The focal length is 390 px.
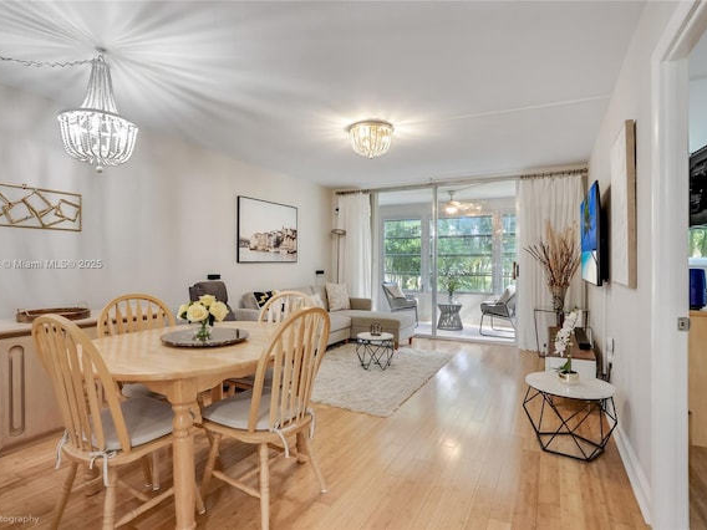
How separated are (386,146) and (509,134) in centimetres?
136

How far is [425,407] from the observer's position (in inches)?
127

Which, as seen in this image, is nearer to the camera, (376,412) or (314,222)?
(376,412)

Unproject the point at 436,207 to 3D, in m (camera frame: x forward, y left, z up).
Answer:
(6.14, -1.29, 0.91)

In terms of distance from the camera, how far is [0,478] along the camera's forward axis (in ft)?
6.91

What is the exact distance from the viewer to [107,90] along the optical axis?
236 centimetres

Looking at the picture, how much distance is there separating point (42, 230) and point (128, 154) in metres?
1.13

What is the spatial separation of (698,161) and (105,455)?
4.59m

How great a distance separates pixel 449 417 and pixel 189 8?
311 cm

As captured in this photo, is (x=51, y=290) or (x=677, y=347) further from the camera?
(x=51, y=290)

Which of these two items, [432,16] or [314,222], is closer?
[432,16]

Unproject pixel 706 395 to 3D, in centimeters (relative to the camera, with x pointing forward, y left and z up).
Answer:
(254, -223, -82)

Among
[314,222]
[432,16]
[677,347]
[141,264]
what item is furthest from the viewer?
[314,222]

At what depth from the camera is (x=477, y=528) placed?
5.78 ft

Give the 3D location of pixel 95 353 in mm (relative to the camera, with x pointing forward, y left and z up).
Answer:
(1412, 959, -330)

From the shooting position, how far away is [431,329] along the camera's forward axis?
6.63 m

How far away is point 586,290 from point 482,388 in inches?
89.6

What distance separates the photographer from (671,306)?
165 cm

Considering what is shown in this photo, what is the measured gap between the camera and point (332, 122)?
139 inches

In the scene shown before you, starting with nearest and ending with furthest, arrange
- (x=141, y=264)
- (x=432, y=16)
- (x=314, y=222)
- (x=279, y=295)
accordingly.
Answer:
1. (x=432, y=16)
2. (x=279, y=295)
3. (x=141, y=264)
4. (x=314, y=222)

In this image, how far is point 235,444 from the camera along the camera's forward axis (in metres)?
2.54

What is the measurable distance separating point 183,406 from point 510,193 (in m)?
5.93

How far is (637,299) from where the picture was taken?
2.07 m
